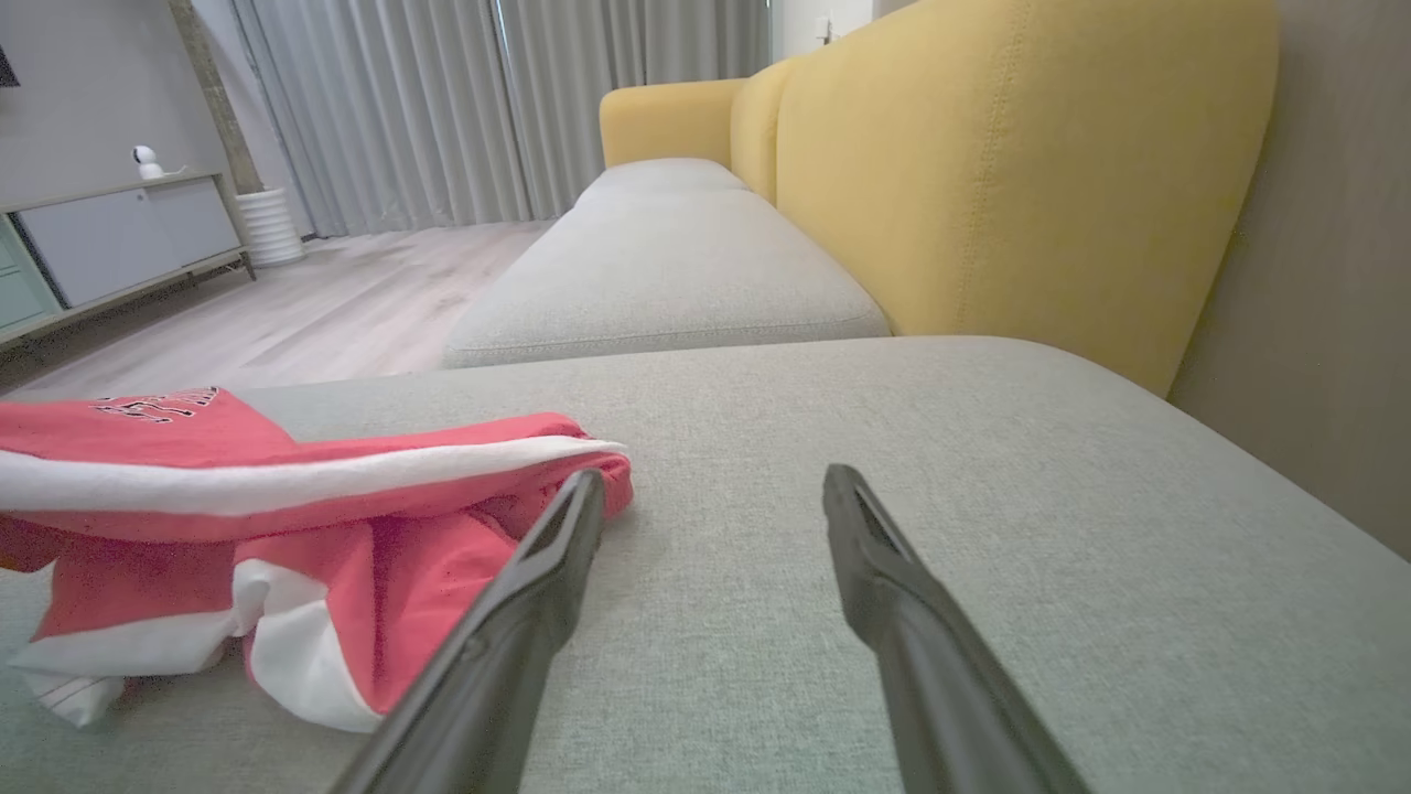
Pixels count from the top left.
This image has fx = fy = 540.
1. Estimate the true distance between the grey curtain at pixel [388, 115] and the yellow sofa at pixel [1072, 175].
399.8 cm
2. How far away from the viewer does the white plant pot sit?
280.7 cm
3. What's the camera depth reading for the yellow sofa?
49.4 cm
